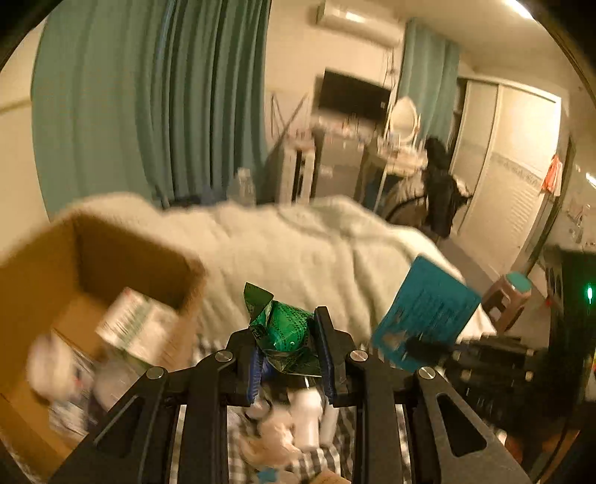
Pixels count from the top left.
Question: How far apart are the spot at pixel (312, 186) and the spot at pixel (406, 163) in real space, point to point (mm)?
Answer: 935 millimeters

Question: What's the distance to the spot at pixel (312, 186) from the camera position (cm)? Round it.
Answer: 187 centimeters

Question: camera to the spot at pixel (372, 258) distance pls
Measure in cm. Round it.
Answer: 39 centimeters

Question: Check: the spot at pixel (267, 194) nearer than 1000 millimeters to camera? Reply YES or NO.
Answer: NO

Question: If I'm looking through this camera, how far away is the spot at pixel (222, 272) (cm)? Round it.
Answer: 33 centimeters

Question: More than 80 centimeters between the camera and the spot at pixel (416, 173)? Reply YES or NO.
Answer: YES

